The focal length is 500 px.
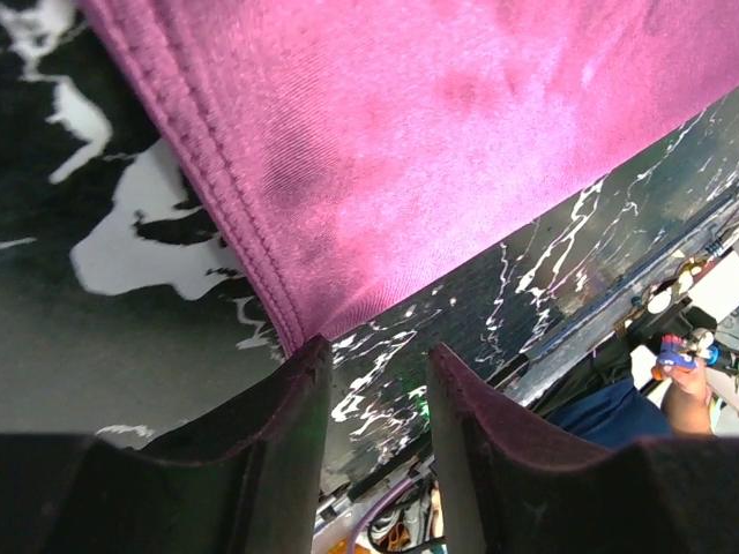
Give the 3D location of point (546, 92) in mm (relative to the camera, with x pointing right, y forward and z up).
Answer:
(44, 122, 45)

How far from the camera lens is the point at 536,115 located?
0.416 feet

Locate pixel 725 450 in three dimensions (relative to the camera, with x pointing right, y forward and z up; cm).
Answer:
(2.4, 3.2, -1.2)

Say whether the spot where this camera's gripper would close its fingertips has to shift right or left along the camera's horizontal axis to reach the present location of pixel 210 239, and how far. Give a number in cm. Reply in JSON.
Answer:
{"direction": "left", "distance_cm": 3.0}

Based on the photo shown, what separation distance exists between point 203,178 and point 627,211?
0.25 meters

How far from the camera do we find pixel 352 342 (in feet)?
0.55

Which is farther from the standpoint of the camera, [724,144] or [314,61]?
[724,144]

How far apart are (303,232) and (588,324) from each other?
0.52 metres

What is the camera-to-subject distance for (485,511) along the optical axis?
0.06m

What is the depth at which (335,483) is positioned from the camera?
33.7cm

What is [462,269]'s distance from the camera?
18.0 cm

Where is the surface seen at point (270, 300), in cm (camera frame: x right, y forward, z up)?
(-2.2, 11.2, -0.5)

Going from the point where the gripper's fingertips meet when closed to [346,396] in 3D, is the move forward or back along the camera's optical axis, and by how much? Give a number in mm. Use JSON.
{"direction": "forward", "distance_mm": 60}

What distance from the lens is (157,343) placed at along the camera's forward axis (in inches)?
4.10

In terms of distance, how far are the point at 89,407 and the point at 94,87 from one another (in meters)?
0.07

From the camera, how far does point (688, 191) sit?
13.28 inches

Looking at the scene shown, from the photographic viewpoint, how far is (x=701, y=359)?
3.245ft

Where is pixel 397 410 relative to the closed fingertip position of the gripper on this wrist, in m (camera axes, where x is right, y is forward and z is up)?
(0.015, 0.139, -0.058)

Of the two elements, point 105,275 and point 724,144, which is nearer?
point 105,275

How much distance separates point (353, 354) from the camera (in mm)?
177

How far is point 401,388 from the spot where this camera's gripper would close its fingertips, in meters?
0.11

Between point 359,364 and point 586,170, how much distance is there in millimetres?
107

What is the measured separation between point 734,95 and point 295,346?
0.23m

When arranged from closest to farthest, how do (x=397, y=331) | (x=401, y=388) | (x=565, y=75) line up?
1. (x=565, y=75)
2. (x=397, y=331)
3. (x=401, y=388)

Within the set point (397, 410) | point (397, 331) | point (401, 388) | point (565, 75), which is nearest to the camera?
point (565, 75)

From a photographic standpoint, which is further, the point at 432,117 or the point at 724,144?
the point at 724,144
